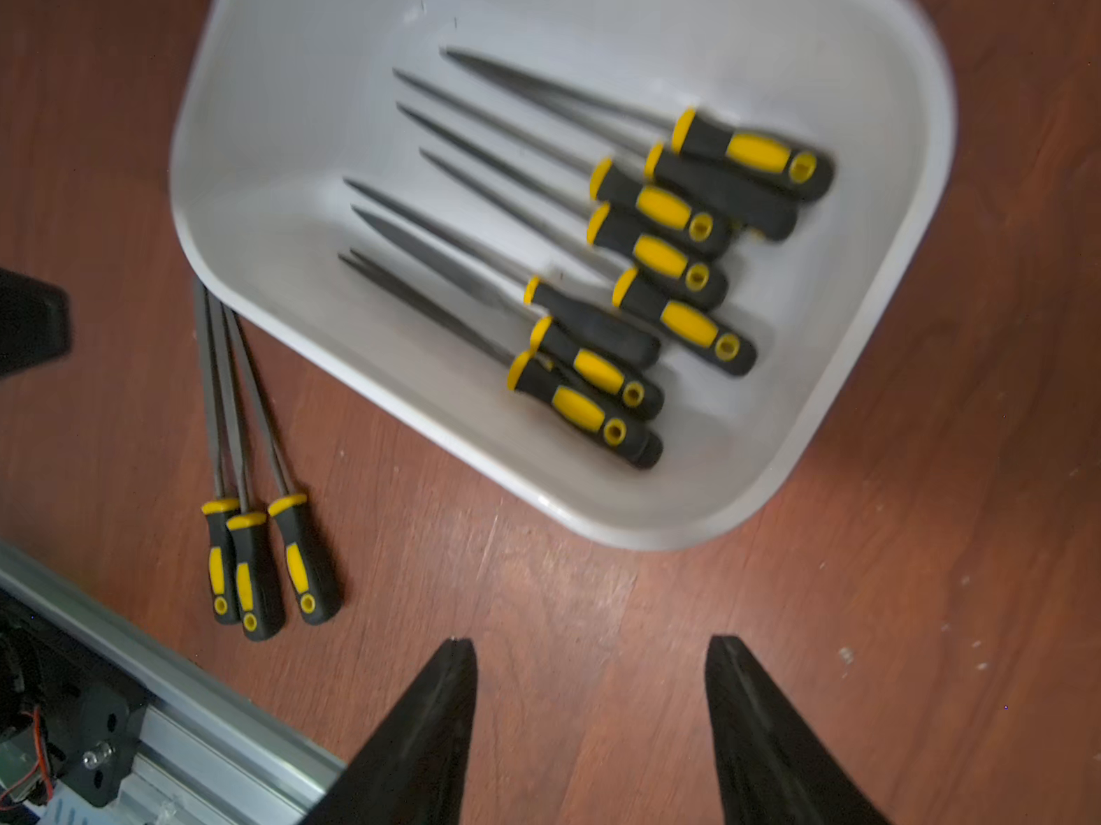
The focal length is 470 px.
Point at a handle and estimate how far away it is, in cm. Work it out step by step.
Position in the image: (795, 170)
Opposite edges: (674, 129), (831, 183)
Size in pixels = √((831 - 674)² + (183 - 129)²) = 166 px
Actual size ≈ 6.2 cm
Depth = focal length × actual size / size in pixels = 470 × 6.2 / 166 = 17.6 cm
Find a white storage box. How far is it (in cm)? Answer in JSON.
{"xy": [823, 66], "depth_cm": 14.6}
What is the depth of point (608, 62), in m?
0.197
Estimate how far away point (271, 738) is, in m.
0.251
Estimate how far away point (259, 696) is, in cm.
25.2
